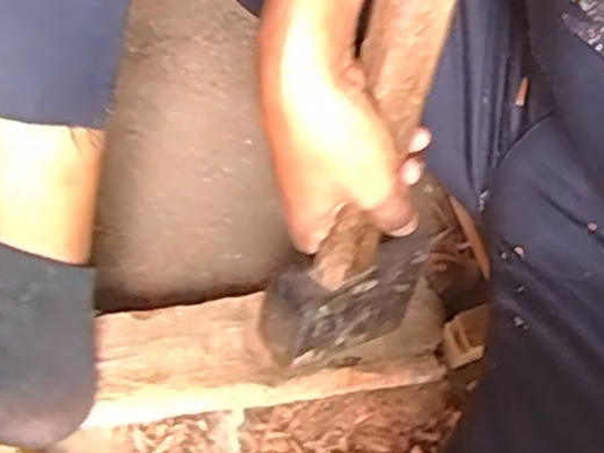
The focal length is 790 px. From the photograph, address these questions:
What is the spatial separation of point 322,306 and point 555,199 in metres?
0.137

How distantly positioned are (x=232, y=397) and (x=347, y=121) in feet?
0.919

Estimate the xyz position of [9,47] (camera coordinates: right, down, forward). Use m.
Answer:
(-0.144, -0.090, 0.411)

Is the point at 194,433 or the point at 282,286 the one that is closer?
the point at 282,286

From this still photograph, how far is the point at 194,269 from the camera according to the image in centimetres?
63.6

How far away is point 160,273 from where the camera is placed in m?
0.635

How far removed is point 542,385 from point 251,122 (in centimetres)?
40.7

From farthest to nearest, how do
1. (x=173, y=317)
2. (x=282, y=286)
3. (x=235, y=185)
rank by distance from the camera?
(x=235, y=185) > (x=173, y=317) > (x=282, y=286)

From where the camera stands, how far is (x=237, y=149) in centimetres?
66.4

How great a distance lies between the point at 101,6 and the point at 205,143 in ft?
0.847

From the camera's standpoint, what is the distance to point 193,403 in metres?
0.560

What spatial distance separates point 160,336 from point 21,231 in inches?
5.39

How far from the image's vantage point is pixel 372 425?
0.586 m

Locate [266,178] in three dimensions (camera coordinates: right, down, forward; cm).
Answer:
(-2.8, -4.0, 65.5)

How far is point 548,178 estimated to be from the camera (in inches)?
14.10

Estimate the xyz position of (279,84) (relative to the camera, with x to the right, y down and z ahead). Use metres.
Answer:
(-0.009, -0.059, 0.331)

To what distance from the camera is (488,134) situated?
0.397 meters

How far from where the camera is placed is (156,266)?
2.090 ft

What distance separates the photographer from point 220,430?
1.941ft

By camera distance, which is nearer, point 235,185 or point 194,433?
point 194,433

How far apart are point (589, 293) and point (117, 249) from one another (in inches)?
16.02

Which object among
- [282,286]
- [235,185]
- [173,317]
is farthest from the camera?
[235,185]
